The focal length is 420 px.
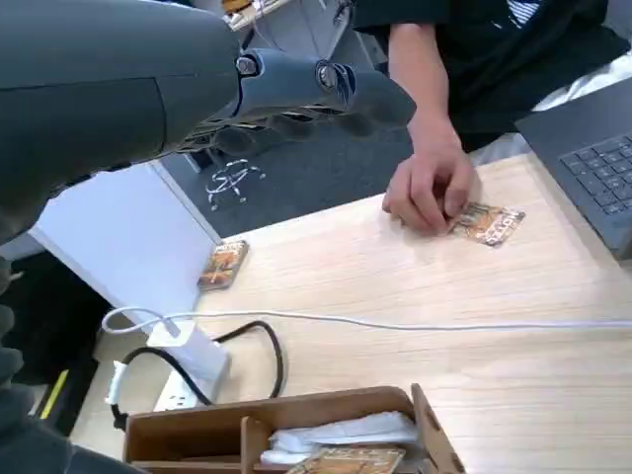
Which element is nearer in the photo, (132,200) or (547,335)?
(547,335)

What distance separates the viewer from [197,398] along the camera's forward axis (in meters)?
0.404

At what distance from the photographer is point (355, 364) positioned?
0.377 metres

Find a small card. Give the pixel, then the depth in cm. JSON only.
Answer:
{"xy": [490, 224], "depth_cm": 42.5}

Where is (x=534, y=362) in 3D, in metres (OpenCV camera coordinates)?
(0.160, 0.092, 0.313)

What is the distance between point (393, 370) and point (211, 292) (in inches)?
11.02

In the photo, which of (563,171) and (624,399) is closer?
(624,399)

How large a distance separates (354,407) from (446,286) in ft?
0.676

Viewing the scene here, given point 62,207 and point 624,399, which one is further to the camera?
point 62,207

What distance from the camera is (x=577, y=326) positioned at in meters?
0.316

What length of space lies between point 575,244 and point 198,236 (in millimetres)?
439

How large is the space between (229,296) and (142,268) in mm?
110

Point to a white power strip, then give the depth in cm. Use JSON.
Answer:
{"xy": [177, 396], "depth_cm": 41.4}

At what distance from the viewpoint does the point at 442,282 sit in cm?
40.1

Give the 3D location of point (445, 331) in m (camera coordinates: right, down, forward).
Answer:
(0.110, 0.080, 0.363)

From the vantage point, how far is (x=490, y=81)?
0.654m

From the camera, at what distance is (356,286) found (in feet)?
1.462

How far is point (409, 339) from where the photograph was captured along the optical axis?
37.2 centimetres

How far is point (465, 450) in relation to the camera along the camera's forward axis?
11.51 inches
